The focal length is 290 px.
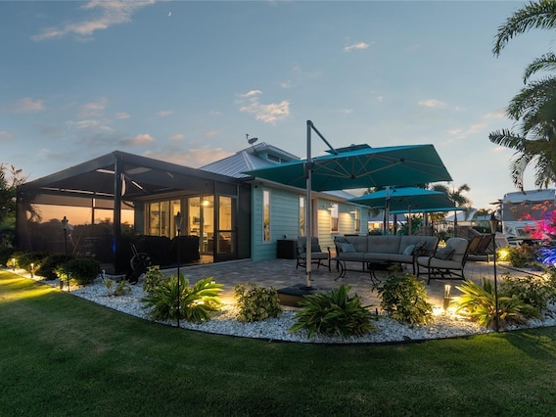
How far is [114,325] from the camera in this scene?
12.6 feet

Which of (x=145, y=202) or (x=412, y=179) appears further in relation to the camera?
(x=145, y=202)

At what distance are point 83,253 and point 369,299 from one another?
10.1m

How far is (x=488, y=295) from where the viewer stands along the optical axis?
12.3 feet

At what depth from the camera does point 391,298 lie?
12.0 ft

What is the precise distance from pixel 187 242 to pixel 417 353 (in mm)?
7271

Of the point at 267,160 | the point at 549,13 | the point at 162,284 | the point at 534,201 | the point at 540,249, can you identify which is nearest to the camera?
the point at 162,284

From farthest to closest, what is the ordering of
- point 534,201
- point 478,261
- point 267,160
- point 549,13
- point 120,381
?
point 534,201 > point 267,160 > point 478,261 > point 549,13 > point 120,381

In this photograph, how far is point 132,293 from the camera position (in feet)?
17.7

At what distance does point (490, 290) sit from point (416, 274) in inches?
105

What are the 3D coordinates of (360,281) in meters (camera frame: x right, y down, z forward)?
(1.84, 1.62, 6.40)

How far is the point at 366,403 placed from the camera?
204cm

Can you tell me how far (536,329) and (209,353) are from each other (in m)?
3.80

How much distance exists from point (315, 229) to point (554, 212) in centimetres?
876

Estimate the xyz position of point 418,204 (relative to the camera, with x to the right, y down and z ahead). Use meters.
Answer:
(4.93, -0.16, 10.08)

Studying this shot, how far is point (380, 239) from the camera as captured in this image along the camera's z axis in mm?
7885

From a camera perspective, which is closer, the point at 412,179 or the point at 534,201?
the point at 412,179

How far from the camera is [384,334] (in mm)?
3253

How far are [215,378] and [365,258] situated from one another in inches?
192

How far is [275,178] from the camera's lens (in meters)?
6.65

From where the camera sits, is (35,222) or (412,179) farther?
(35,222)

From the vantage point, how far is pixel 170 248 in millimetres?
8308

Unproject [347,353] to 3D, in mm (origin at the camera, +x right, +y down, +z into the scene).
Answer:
(678, 1427, 2827)
